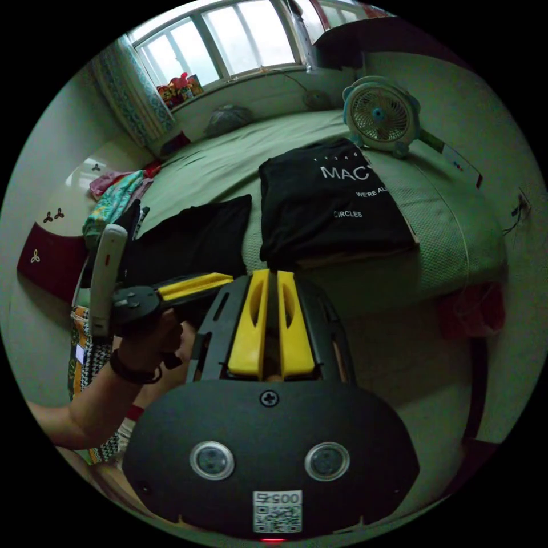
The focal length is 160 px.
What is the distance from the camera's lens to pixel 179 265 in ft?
1.264

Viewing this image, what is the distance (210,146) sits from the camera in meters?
0.913

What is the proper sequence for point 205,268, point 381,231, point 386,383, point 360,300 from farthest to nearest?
point 386,383, point 205,268, point 360,300, point 381,231

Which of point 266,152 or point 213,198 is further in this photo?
point 266,152

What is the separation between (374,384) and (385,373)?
0.074 metres

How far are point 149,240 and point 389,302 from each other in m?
0.775

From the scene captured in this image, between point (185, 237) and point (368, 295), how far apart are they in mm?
502

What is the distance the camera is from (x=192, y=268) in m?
0.364

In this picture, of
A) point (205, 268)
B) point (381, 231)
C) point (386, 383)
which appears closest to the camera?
point (381, 231)

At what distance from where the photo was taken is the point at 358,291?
285 millimetres

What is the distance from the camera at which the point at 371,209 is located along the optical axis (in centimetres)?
26.5

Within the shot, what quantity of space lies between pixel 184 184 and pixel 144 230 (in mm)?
293

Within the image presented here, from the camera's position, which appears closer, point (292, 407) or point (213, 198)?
point (292, 407)

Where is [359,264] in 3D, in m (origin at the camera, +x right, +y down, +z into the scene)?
(0.157, -0.024, 0.275)

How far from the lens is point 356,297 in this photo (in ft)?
0.949

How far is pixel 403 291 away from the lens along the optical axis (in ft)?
0.885

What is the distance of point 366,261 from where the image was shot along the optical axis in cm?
27.3

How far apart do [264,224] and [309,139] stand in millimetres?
588

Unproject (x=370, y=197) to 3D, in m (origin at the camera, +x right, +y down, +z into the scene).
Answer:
(0.201, -0.169, 0.277)

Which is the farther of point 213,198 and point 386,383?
point 386,383

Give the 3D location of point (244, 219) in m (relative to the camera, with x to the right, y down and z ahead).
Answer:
(-0.078, -0.146, 0.382)

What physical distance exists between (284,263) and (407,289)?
0.268 meters

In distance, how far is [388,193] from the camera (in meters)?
0.258
